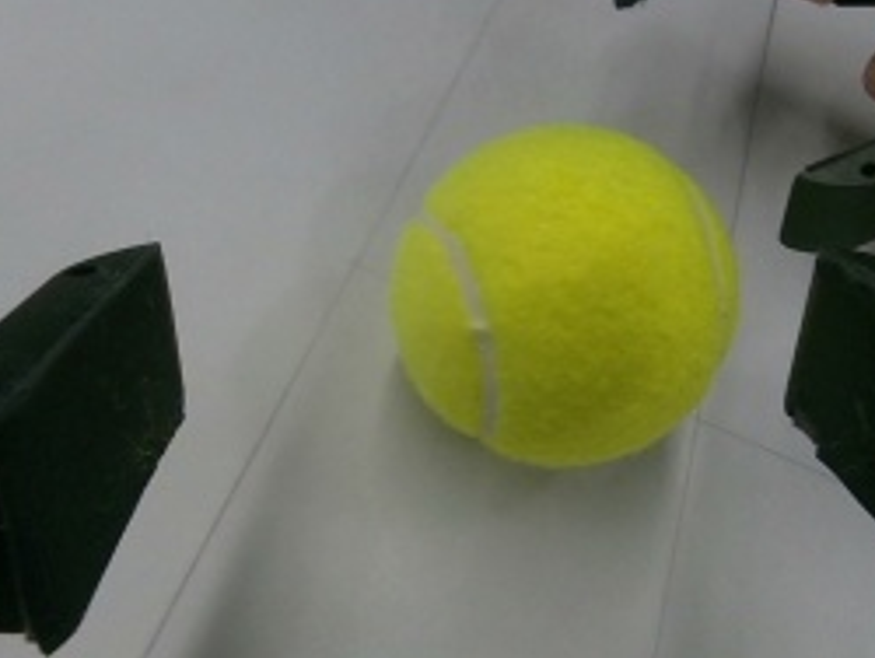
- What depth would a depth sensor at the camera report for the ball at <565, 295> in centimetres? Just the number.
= 12.0
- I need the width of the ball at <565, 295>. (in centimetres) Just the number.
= 5.9
